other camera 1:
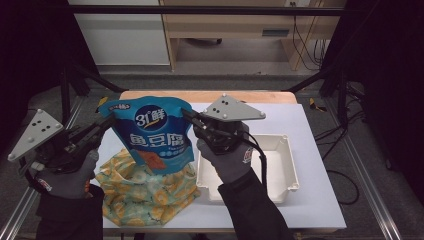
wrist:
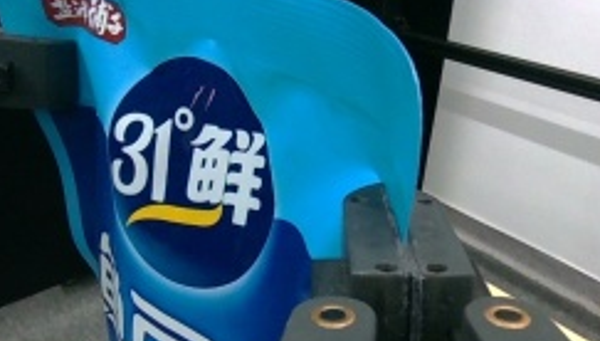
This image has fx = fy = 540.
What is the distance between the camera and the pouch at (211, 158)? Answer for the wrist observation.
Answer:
roughly 16.5 centimeters
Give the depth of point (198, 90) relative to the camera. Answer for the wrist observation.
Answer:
roughly 16.3 centimeters
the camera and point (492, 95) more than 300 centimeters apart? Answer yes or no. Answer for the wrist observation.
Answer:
no
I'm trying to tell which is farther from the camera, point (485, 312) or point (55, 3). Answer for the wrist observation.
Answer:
point (55, 3)
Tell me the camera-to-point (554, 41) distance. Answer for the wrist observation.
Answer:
roughly 141.4 centimeters
